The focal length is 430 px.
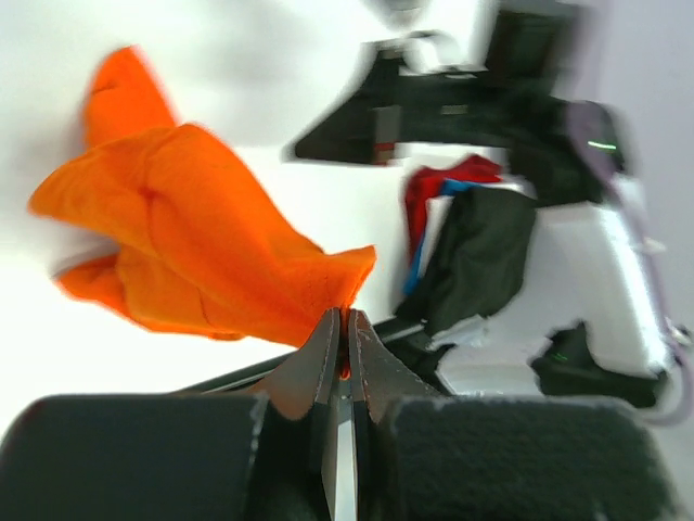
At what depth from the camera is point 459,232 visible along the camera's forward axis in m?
0.685

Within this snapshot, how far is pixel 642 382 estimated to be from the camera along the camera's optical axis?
0.388 meters

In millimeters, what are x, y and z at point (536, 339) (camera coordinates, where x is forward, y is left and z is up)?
(897, -396, -152)

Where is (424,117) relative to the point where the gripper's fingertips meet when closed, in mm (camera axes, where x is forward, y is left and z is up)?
(201, -64, 140)

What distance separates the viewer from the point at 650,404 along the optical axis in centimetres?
38.5

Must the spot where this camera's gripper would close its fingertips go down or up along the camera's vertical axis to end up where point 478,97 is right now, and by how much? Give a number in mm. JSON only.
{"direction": "up", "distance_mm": 157}

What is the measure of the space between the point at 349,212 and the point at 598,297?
0.370 m

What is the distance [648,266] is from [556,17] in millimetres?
217

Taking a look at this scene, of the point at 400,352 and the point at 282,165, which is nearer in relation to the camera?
the point at 282,165

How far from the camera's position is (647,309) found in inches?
14.34

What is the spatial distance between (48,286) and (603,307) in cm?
53.3

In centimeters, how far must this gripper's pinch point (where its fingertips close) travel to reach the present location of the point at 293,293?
2.8

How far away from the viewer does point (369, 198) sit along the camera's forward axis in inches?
26.64

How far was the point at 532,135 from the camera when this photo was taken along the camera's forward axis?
0.341 metres

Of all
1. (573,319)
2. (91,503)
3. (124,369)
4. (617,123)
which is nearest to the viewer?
(91,503)

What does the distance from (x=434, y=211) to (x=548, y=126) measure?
1.210ft

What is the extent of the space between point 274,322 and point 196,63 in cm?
41.2

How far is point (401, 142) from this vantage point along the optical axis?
358 mm

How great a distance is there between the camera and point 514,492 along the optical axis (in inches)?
1.13

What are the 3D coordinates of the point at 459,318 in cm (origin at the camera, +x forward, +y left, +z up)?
(77.2, -20.0, -9.3)

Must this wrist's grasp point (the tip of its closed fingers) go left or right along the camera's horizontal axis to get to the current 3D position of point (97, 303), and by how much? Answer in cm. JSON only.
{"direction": "left", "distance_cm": 25.1}

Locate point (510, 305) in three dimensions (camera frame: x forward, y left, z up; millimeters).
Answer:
(931, -353, -84)

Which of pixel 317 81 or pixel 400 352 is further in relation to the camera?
pixel 400 352

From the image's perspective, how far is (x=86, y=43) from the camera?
40.4 centimetres

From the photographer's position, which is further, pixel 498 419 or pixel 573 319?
pixel 573 319

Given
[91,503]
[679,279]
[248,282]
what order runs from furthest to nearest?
[679,279]
[248,282]
[91,503]

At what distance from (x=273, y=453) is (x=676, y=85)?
86.7cm
